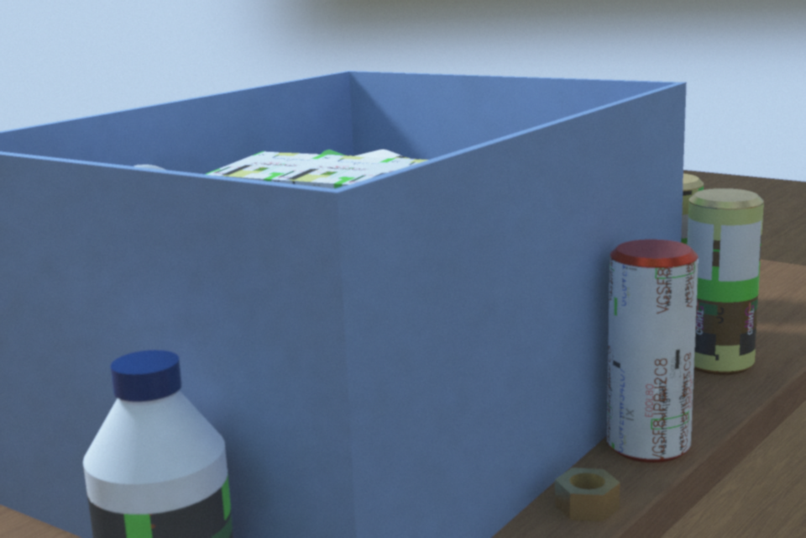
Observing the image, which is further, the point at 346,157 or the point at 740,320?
the point at 740,320

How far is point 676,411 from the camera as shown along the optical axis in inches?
26.43

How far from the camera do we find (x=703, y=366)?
32.17 inches

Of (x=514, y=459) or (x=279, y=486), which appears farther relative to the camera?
(x=514, y=459)

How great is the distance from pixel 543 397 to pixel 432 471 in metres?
0.119

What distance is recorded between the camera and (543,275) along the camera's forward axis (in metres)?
0.615

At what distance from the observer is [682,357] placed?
0.663 metres

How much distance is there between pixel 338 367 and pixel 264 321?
1.73 inches

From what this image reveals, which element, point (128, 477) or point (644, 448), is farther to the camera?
point (644, 448)

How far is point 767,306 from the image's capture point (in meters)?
0.967

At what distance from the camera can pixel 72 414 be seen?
595mm

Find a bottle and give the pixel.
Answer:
[156, 458]

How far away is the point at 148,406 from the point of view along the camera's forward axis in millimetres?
474

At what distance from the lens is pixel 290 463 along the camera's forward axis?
1.656 feet

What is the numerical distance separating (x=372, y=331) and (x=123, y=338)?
14.7 cm

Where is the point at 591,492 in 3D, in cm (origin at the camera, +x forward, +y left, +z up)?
(61.4, -10.7, -12.6)

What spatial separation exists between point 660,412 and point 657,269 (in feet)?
0.302

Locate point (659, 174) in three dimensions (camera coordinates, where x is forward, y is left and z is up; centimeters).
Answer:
(74.2, -17.6, 6.5)
